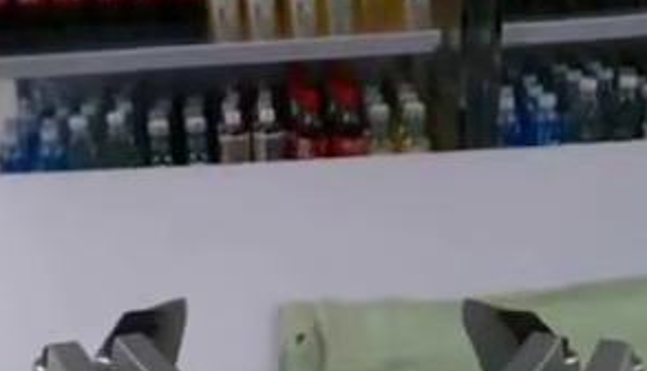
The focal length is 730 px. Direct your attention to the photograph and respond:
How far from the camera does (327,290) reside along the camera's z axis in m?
0.42

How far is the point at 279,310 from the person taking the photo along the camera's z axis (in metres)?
0.40

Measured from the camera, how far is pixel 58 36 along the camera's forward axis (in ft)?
4.39

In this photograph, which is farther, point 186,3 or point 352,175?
point 186,3

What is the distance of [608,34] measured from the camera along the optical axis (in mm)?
1405

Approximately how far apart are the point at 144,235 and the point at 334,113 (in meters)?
0.99

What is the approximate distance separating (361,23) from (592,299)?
106.0 cm

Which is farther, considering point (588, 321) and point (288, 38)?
point (288, 38)

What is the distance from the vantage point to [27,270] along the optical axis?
44.3cm

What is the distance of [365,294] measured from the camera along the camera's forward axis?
41.2 cm

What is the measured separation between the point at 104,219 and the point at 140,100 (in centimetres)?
109.5

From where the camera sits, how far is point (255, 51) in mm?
1347

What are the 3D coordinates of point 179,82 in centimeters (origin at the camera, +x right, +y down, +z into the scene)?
(-32.6, -23.2, 162.0)

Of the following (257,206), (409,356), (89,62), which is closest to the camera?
(409,356)

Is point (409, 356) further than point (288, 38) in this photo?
No

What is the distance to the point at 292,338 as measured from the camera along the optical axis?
14.77 inches

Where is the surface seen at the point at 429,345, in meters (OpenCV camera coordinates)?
(0.052, 0.079, 0.369)

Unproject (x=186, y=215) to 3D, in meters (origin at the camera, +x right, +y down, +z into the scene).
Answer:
(-0.097, 0.021, 0.510)

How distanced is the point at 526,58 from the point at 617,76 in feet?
0.64

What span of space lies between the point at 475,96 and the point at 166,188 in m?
0.90

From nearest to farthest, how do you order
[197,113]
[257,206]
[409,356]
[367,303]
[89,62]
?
[409,356] < [367,303] < [257,206] < [89,62] < [197,113]

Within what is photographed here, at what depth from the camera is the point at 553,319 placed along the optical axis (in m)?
0.39

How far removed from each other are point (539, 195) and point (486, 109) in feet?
2.78
